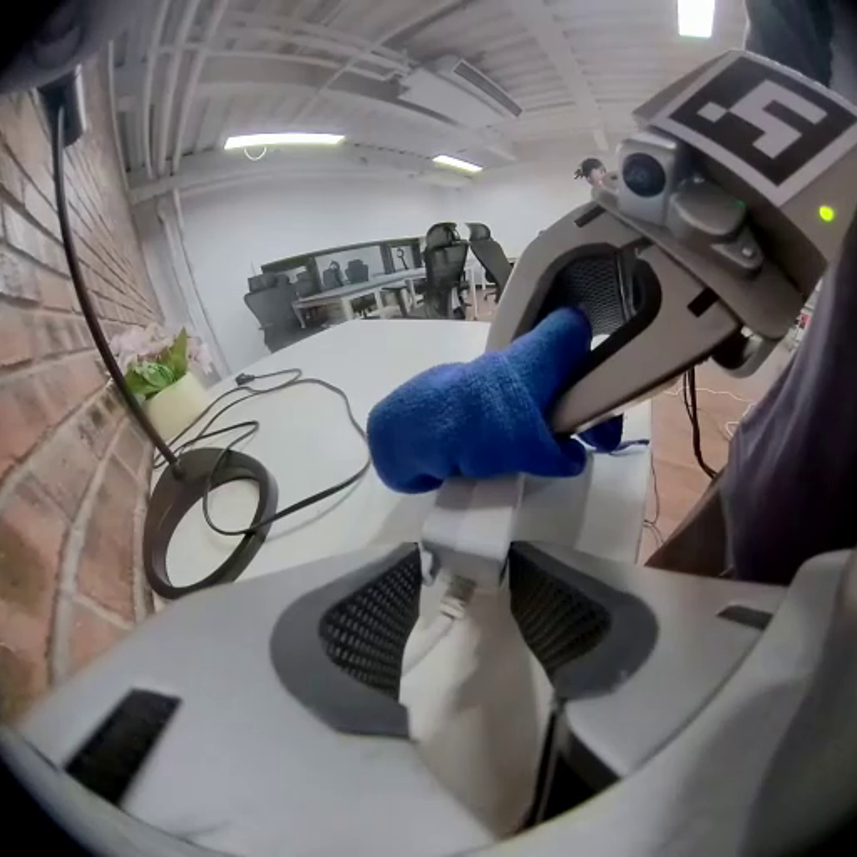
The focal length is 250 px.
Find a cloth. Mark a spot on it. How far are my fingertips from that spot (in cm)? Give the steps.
Where the fingertips would meet: at (478, 535), depth: about 11.0 cm
Cloth: at (471, 420), depth: about 10.1 cm
Forward = object depth - fingertip depth = 10.1 - 11.0 = -0.9 cm
Right of the fingertips: about -0.4 cm
Down from the fingertips: about -5.2 cm
Distance = sqrt(forward^2 + right^2 + down^2) = sqrt((-0.9)^2 + (-0.4)^2 + (-5.2)^2) = 5.3 cm
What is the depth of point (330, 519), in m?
0.159
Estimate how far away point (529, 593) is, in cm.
7.0
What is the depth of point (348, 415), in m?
0.268
